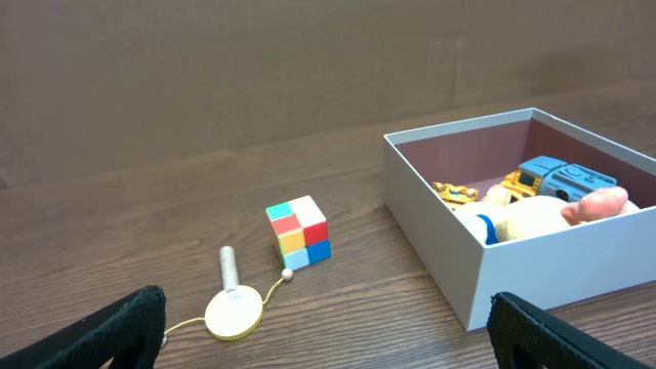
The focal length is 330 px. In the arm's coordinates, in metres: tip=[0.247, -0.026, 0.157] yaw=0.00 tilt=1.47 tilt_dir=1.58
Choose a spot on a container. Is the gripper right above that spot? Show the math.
Container: pixel (533, 268)
Spot straight below the gripper: below the image
Gap right in the image ≈ 0.138 m
Gap up in the image ≈ 0.106 m
Image right, in the arm's axes = (cos(yaw), sin(yaw)) = (cos(0.00), sin(0.00)) = (1.000, 0.000)
Image up, in the arm's axes = (-sin(yaw), cos(yaw)) = (0.000, 1.000)
Move = gap right × image right + gap up × image up = 0.138 × (1.000, 0.000) + 0.106 × (0.000, 1.000) = (0.138, 0.106) m
New position = tip + move = (0.247, -0.026) + (0.138, 0.106) = (0.385, 0.080) m
Distance to move = √(0.138² + 0.106²) = 0.174 m
Lined up (within 0.02 m)? 0.174 ≥ 0.02, so no
